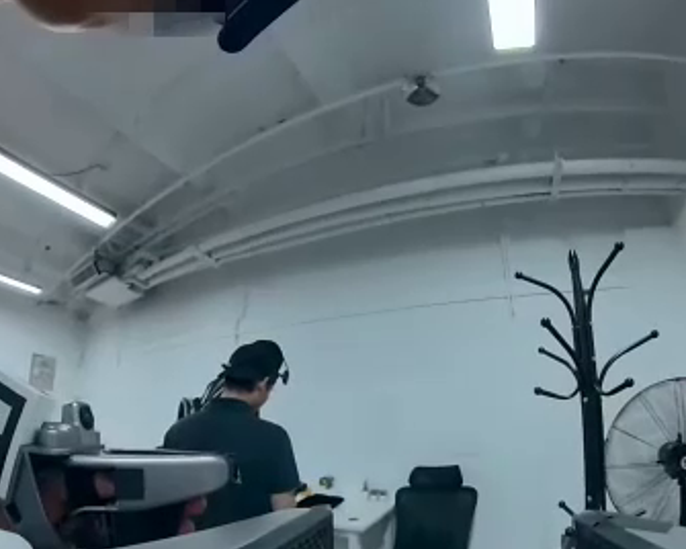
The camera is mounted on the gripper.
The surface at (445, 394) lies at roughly 1.83 m from the camera.
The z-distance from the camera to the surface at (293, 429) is 2.30 m.
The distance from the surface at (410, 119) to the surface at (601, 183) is 1.40 m.
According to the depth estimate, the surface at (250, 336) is 2.94 m from the camera.
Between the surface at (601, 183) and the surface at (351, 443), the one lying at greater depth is the surface at (351, 443).
